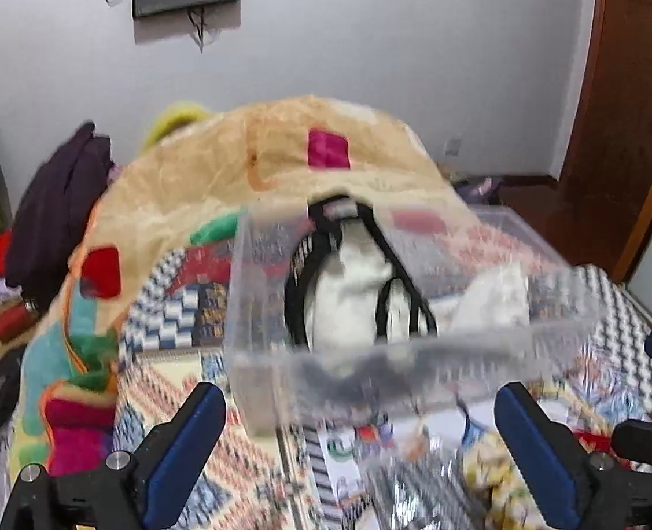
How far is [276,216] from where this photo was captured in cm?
28.4

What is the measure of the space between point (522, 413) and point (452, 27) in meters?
1.765

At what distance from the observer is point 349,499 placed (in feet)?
0.557

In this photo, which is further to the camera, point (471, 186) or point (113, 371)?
point (471, 186)

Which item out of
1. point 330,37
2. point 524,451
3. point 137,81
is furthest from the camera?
point 330,37

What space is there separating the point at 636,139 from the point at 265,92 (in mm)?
1888

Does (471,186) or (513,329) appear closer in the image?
(513,329)

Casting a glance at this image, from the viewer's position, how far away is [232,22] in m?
1.112

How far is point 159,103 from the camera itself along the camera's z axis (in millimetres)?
1217

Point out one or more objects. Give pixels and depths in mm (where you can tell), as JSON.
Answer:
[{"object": "dark garment", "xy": [60, 205], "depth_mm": 561}, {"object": "white cloth", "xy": [500, 291], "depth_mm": 252}, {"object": "wooden door", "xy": [644, 77]}, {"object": "clear plastic bin", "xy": [534, 332]}]

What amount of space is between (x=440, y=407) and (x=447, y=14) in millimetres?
1696

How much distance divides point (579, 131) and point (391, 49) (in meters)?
1.317

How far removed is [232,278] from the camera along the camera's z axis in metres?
0.208

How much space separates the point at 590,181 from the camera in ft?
5.481

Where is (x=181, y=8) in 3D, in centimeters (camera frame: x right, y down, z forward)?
(-54.9, -93.8, 96.9)

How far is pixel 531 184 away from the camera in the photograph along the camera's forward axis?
6.623 feet

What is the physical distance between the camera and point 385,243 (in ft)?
0.863

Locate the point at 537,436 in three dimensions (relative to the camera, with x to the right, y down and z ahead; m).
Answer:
(0.053, 0.043, 0.071)
